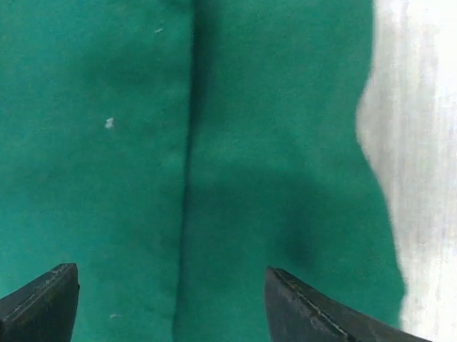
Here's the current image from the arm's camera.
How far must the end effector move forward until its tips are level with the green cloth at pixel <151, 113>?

8.4 centimeters

